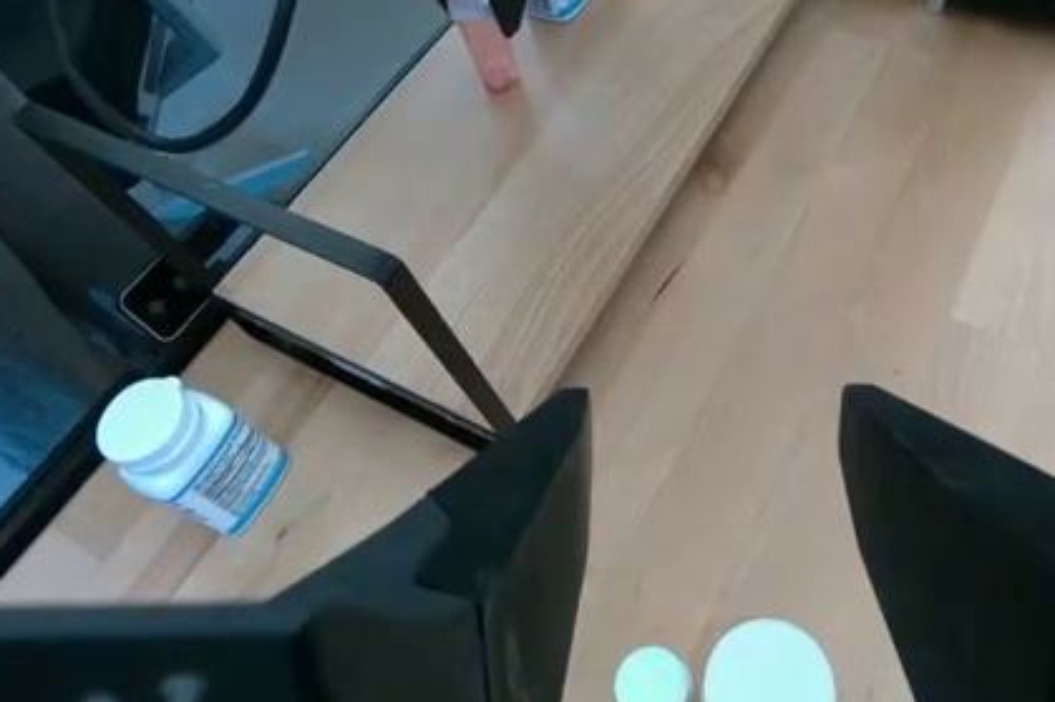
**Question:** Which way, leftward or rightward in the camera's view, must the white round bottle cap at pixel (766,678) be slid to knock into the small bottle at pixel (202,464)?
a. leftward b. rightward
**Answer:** a

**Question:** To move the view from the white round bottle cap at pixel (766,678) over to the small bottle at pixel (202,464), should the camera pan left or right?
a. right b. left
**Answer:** b

